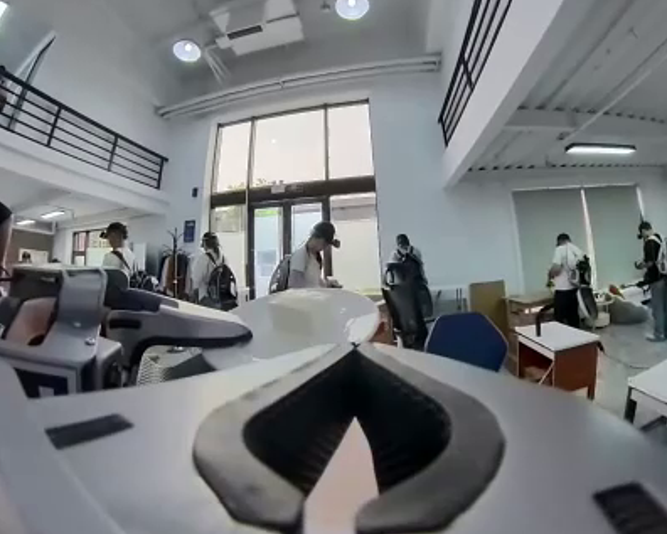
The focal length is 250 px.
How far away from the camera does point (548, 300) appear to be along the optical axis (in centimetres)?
285.2

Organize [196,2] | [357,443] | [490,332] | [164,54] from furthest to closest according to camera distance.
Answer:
1. [164,54]
2. [196,2]
3. [490,332]
4. [357,443]

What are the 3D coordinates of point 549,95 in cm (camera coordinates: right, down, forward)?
(202.8, -153.5, 152.9)

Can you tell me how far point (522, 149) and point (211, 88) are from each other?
237.47 inches

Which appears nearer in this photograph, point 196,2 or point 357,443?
point 357,443

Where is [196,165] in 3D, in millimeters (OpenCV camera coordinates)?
(-2874, -1965, 4681)

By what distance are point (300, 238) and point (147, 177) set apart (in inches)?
137.82

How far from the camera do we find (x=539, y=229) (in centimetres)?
346.4

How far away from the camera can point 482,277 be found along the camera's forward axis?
3.690 meters

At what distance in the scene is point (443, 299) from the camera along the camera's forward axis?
3.598 meters

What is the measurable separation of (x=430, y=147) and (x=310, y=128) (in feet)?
7.774

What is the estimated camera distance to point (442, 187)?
3789mm

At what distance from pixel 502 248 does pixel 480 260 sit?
1.422ft

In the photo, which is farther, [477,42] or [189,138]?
[189,138]

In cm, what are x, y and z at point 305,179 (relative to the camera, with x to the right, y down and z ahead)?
(-54.4, -162.3, 457.5)

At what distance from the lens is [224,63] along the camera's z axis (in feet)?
13.459

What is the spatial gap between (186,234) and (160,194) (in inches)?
39.39

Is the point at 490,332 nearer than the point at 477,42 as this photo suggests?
Yes

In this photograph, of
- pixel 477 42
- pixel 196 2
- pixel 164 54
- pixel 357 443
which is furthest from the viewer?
pixel 164 54

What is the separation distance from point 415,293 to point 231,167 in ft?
15.706

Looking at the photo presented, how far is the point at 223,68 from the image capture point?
399.0 centimetres

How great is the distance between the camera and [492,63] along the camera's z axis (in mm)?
1412

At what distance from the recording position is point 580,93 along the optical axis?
1.390 metres
